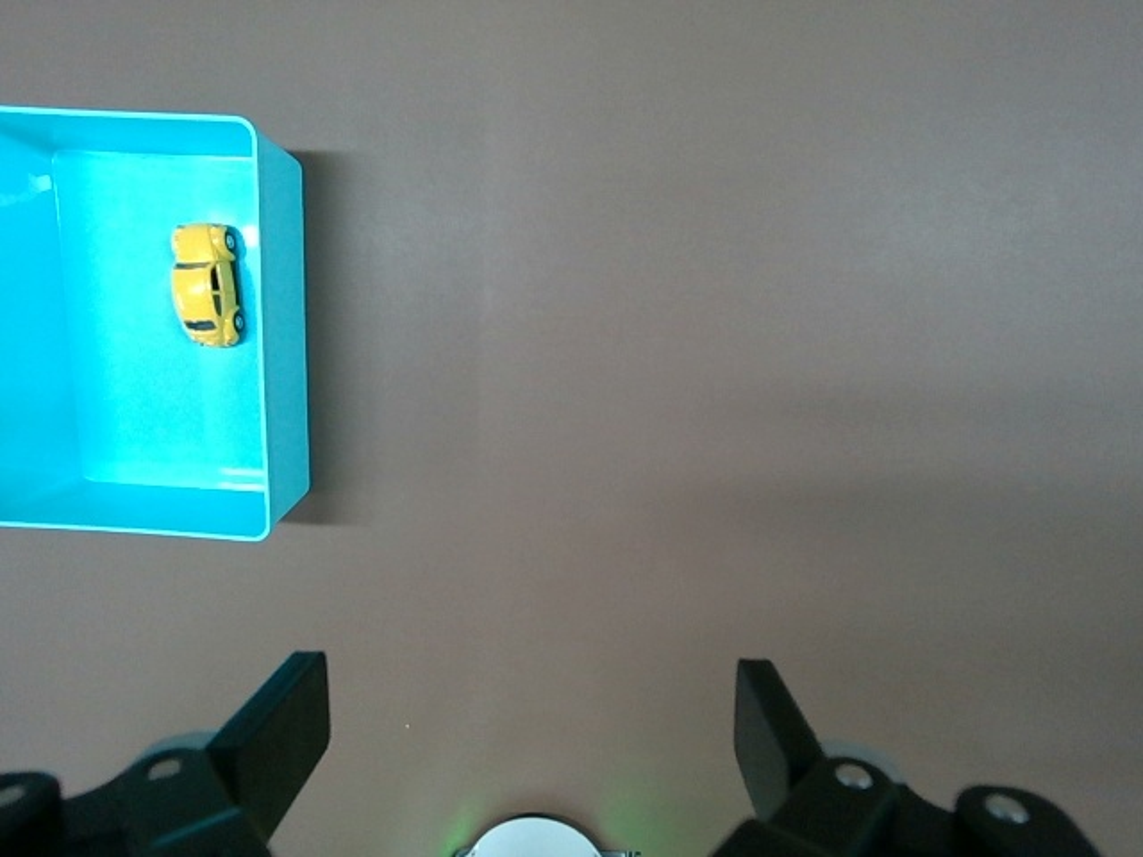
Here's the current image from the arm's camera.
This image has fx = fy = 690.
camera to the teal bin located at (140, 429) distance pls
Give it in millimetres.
644 mm.

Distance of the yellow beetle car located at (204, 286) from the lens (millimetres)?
575 mm.

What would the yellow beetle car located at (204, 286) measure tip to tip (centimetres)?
10.3 cm.

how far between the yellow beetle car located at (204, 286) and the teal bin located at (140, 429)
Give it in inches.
6.6 in.

